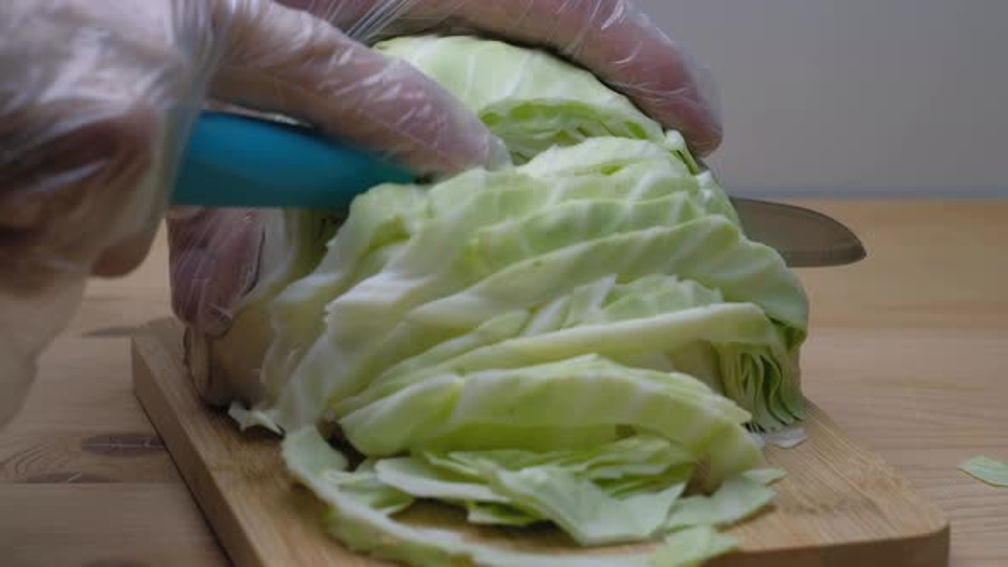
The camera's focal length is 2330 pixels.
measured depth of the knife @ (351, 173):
87.4 cm
